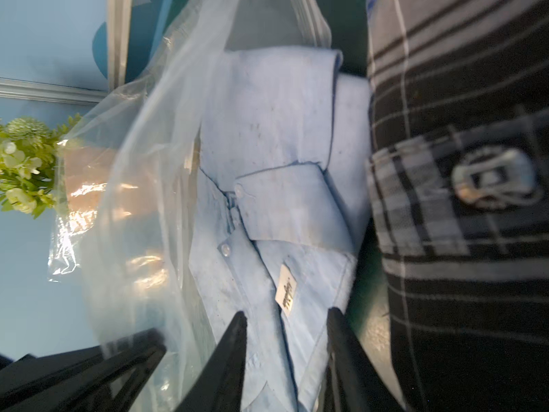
The spot at <24, 325> sits 54 cm from the camera.
Relative to the camera, the spot at <222, 345> sits at a depth of 8 cm.
When the spot at <383, 150> and the spot at <42, 177> are compared by camera distance, the farther is the spot at <42, 177>.
From the camera's viewpoint, the farther of the spot at <351, 143> and the spot at <374, 86> is the spot at <351, 143>.
